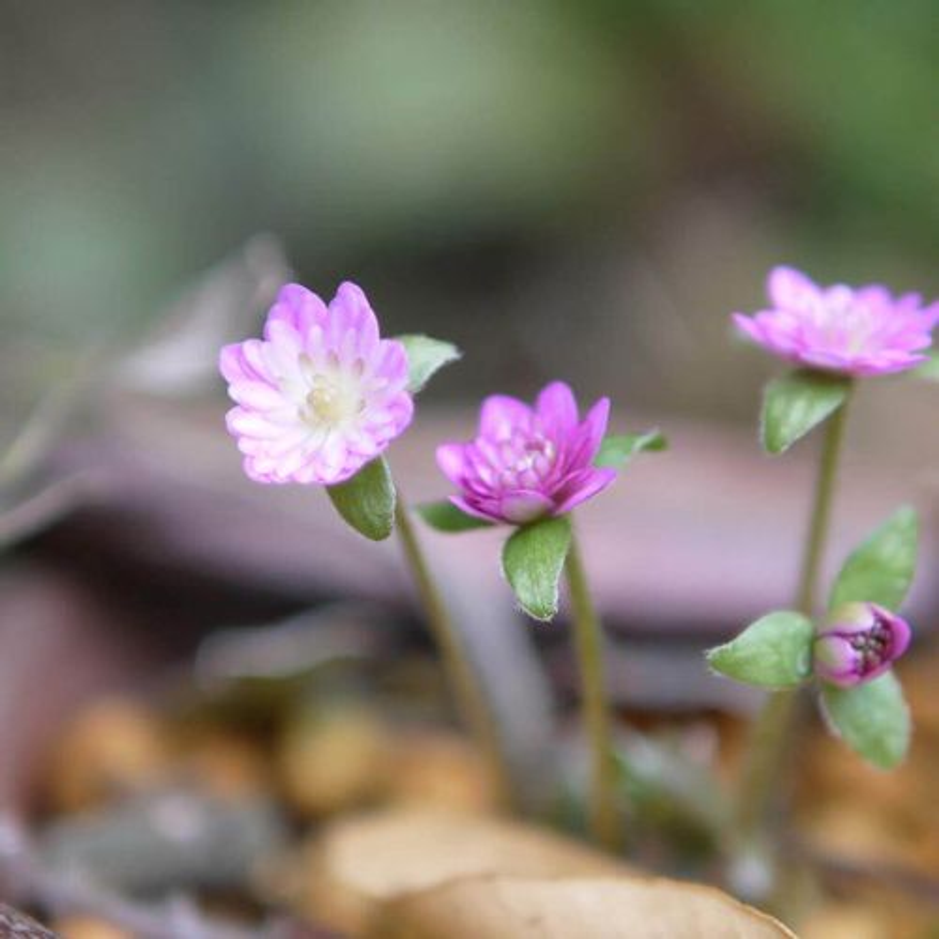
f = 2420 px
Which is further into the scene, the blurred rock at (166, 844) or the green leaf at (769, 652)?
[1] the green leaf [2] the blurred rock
[2]

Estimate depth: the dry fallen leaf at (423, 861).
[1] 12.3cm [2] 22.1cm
[2]

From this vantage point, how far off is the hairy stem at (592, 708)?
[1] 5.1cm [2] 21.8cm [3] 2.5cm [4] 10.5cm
[2]

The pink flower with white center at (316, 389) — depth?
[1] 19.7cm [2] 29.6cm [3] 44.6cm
[1]

